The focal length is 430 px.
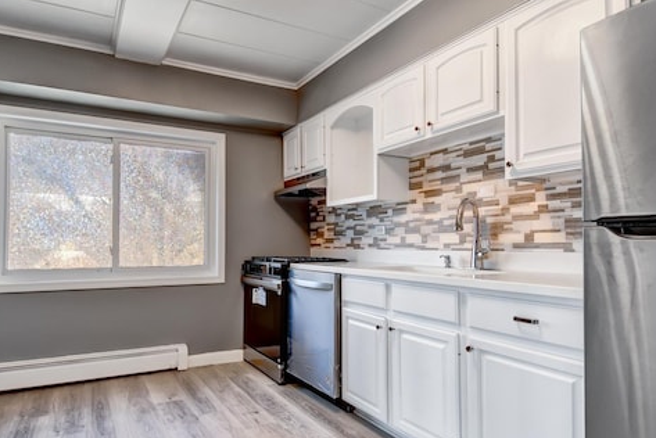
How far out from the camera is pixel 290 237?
3929mm

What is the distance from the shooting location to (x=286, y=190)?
3582mm

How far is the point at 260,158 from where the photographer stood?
3.81 metres

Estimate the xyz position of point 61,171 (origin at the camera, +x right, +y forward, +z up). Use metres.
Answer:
(-1.96, 3.01, 0.35)

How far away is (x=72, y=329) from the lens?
9.63 ft

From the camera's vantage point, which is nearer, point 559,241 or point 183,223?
point 559,241

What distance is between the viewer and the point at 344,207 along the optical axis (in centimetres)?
355

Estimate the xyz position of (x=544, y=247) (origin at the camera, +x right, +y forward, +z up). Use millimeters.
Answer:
(1019, 2180, -138)

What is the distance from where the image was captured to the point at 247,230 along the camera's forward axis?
12.2 ft

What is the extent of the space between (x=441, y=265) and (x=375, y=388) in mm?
867

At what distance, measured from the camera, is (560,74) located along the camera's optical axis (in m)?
1.81

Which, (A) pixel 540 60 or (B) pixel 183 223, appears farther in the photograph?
(B) pixel 183 223

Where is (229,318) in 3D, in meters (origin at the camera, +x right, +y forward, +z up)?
(-0.84, 3.57, -0.84)

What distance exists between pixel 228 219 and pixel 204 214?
206 millimetres

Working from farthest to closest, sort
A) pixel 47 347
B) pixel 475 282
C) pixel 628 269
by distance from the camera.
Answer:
1. pixel 47 347
2. pixel 475 282
3. pixel 628 269

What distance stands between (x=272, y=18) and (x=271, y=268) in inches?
66.5

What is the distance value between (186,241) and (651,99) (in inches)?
123

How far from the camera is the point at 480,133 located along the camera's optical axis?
2.38 meters

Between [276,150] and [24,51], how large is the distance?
2007 mm

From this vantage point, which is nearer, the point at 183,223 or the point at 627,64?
the point at 627,64

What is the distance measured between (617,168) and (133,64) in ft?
9.66

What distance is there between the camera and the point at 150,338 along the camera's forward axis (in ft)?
10.5

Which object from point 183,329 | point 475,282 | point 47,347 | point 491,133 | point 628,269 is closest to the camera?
point 628,269
